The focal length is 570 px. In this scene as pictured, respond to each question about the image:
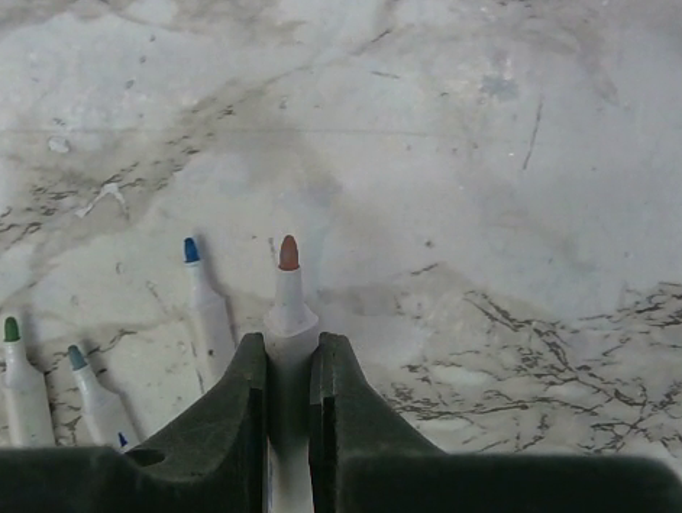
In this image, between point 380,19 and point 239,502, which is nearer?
point 239,502

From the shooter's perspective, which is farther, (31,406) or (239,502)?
(31,406)

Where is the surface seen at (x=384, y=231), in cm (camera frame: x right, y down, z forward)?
(1.3, -0.7, 17.1)

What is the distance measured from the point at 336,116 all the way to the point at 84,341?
0.344 ft

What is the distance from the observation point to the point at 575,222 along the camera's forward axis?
0.171m

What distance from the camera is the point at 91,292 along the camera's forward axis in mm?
173

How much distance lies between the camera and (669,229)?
173 millimetres

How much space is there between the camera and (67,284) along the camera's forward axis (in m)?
0.172

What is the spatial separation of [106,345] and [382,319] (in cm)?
8.8

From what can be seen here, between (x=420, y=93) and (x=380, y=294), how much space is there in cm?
6.0

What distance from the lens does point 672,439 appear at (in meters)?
0.191

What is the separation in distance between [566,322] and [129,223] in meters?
0.137

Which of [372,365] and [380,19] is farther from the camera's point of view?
[372,365]

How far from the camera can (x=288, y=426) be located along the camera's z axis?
13.0cm

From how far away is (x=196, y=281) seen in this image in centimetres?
16.9

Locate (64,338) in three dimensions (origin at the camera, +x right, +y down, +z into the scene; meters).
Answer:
(-0.088, 0.026, 0.176)

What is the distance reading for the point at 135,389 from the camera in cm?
18.1

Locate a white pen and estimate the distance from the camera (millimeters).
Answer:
[288, 316], 142 millimeters
